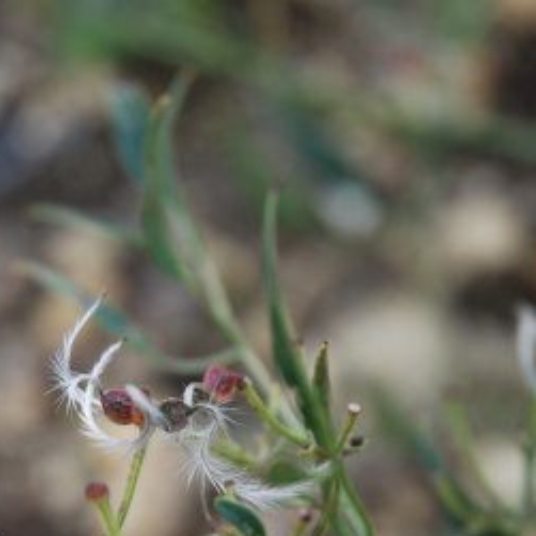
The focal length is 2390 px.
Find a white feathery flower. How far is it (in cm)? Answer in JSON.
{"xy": [163, 419], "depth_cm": 33.1}
